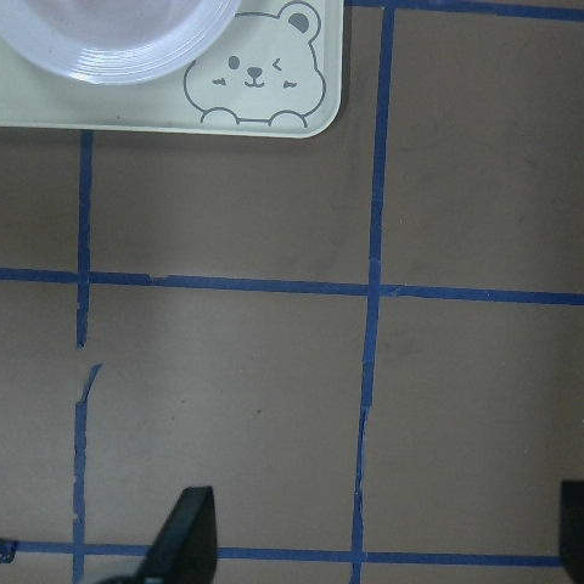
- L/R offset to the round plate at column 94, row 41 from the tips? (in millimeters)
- 214 mm to the left
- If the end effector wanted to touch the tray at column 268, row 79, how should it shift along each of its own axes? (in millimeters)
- 74 mm to the left, 198 mm up, 332 mm forward
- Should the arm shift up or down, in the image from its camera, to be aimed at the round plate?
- Up
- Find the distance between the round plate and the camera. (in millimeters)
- 458 mm
